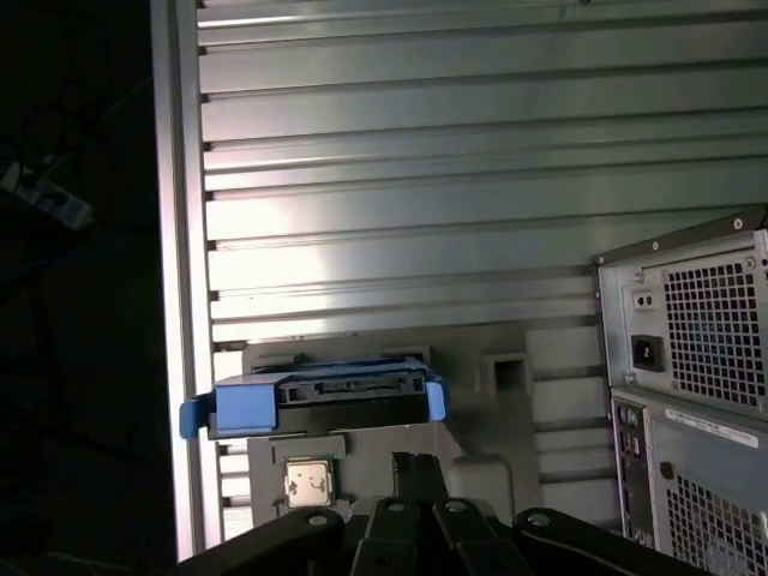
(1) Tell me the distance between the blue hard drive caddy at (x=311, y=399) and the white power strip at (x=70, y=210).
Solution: approximately 1268 millimeters
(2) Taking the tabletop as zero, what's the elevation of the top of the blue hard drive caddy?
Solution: approximately 165 millimeters
